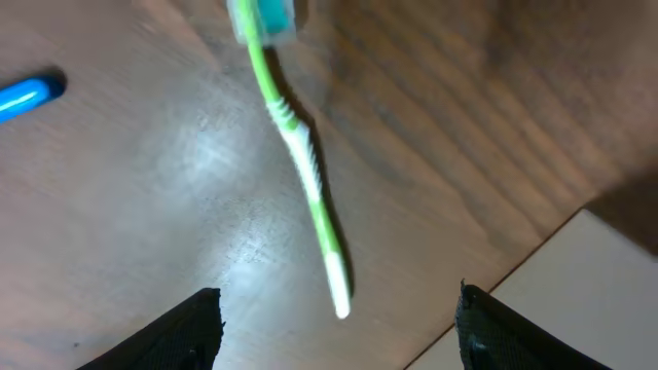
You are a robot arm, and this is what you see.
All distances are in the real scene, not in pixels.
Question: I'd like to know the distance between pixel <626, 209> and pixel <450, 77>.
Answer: Roughly 12.5 cm.

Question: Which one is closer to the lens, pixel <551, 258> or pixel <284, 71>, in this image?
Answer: Pixel <284, 71>.

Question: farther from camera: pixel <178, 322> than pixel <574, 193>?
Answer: Nope.

